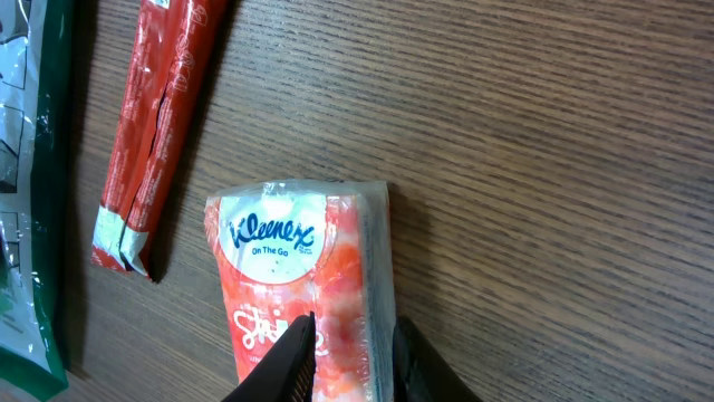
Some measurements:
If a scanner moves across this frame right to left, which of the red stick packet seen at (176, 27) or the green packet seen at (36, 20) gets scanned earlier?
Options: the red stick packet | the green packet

the red stick packet

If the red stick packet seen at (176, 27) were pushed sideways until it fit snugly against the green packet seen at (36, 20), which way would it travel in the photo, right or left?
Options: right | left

left

